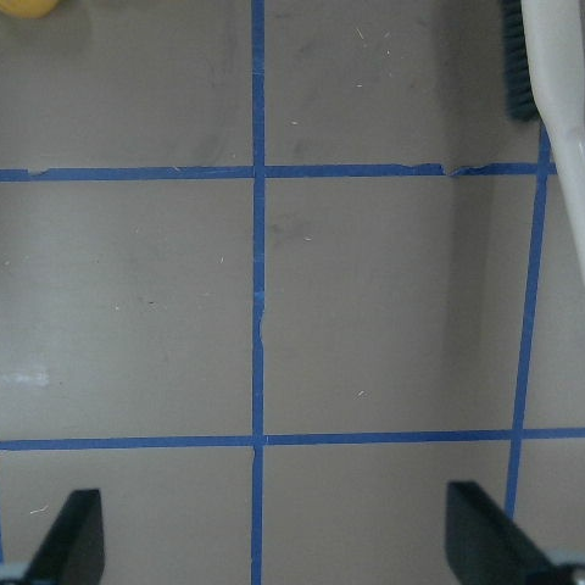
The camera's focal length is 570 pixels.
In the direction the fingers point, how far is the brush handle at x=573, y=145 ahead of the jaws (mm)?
260 millimeters
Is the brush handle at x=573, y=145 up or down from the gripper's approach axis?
up
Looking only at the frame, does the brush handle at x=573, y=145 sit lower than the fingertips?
no
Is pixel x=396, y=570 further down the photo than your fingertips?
yes
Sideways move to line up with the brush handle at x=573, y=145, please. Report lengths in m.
0.232 meters right
